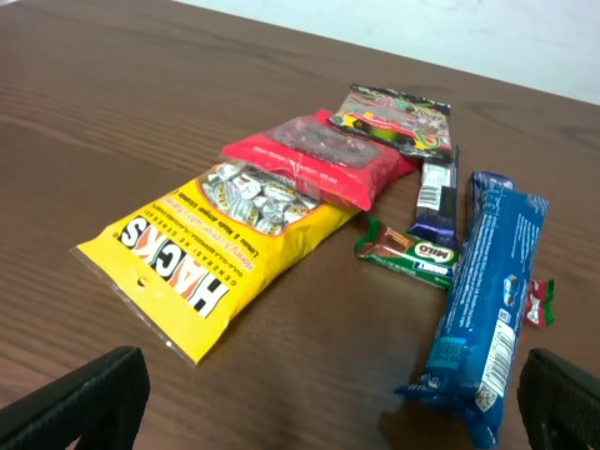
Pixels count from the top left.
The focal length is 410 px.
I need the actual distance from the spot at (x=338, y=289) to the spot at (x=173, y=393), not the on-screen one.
approx. 4.6 inches
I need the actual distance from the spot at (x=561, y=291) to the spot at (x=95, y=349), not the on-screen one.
approx. 12.4 inches
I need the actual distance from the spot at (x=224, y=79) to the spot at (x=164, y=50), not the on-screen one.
approx. 3.8 inches
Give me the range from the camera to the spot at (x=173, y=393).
approx. 8.7 inches
